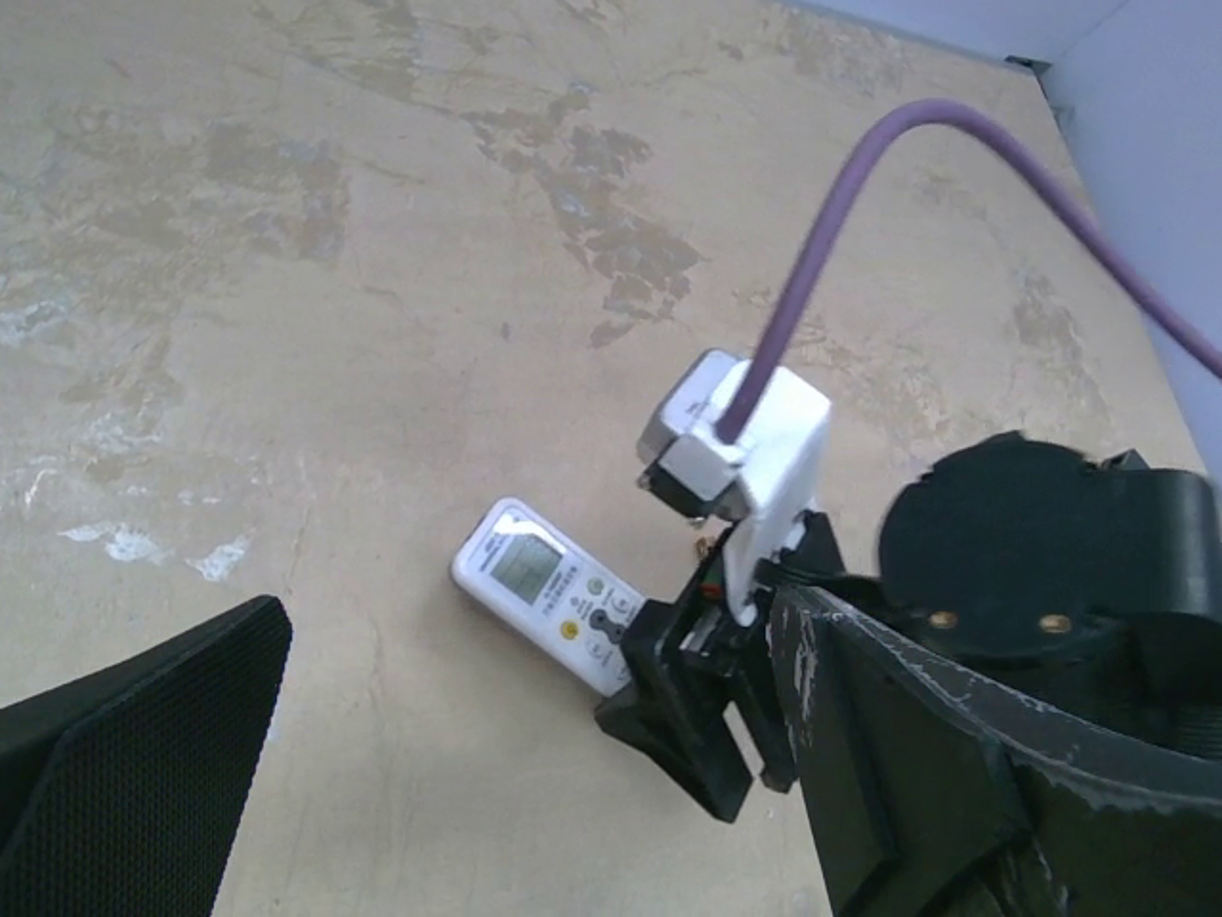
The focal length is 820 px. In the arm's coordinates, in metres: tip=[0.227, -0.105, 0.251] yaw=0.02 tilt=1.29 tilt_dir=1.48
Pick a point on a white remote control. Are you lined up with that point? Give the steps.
White remote control: pixel (533, 577)
Spot straight below the gripper: (344, 735)
Error right in the picture ≈ 0.066 m
Error up in the picture ≈ 0.065 m
Picture right, in the arm's axes = (cos(yaw), sin(yaw)) = (cos(0.02), sin(0.02)) = (1.000, 0.020)
Picture up, in the arm's axes = (-sin(yaw), cos(yaw)) = (-0.020, 1.000)
Move = error right × picture right + error up × picture up = 0.066 × (1.000, 0.020) + 0.065 × (-0.020, 1.000) = (0.065, 0.066) m
Target = tip + move = (0.227, -0.105) + (0.065, 0.066) = (0.292, -0.039) m
Length of the move = √(0.065² + 0.066²) = 0.093 m
Lined up (within 0.02 m)? 0.093 ≥ 0.02, so no
